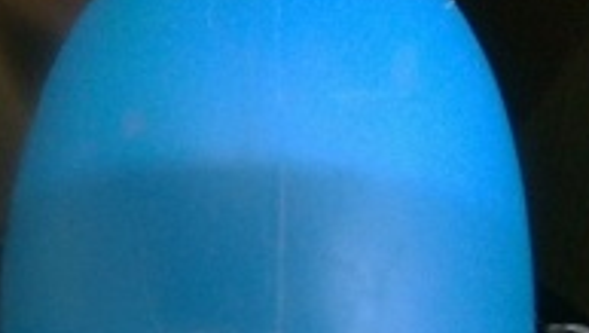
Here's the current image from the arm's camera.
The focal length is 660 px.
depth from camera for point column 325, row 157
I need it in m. 0.069 meters.
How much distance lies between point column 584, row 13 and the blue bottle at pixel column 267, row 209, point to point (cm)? 6.9 centimeters.
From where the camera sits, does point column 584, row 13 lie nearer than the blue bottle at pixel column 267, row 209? No.
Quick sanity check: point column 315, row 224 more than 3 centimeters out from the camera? Yes.
